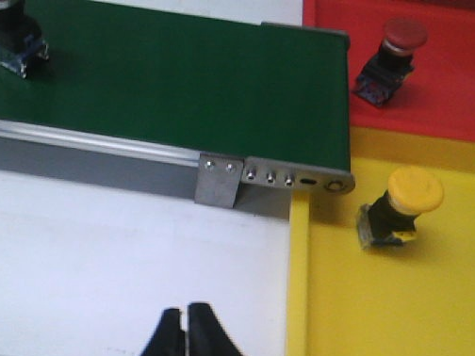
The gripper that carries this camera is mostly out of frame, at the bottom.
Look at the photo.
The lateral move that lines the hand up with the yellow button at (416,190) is 155 millimeters right.
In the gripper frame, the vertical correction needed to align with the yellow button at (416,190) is 26 millimeters down.
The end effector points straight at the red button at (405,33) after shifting 186 millimeters right and 76 millimeters up.
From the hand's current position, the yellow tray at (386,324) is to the right.
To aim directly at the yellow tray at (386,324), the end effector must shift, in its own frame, down.
